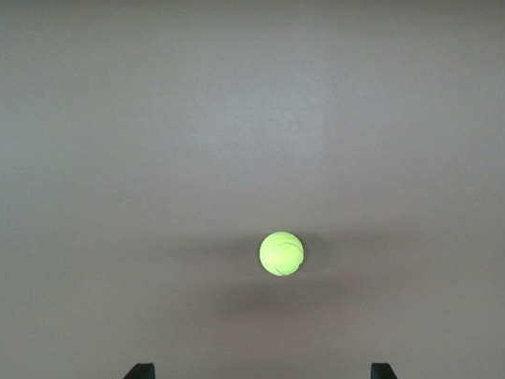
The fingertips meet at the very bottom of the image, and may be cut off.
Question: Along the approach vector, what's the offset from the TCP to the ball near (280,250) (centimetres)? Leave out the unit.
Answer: 36.8

